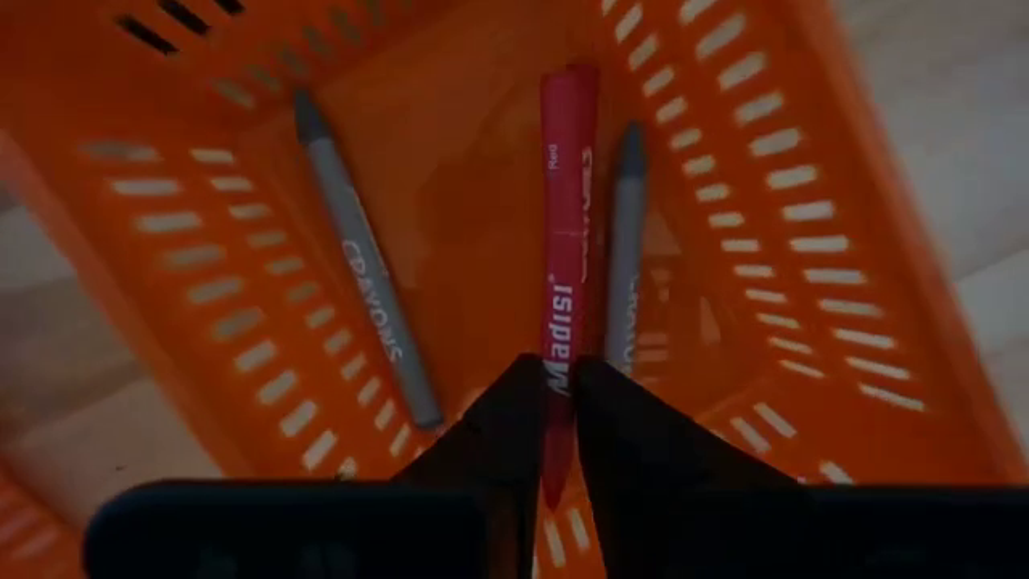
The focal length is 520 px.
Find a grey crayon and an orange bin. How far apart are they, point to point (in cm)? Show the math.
Grey crayon: pixel (341, 198), depth ≈ 12.2 cm
Orange bin: pixel (806, 348), depth ≈ 11.8 cm
Difference across the image ≈ 11.2 cm
Depth difference = 12.2 - 11.8 = 0.4 cm
Straight-line distance = √(difference across the image² + depth difference²) = √(11.2² + 0.4²) = 11.2 cm
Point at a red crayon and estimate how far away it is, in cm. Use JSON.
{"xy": [569, 86], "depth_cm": 9.4}
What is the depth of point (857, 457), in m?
0.11
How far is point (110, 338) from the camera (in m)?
0.13
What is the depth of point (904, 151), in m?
0.14
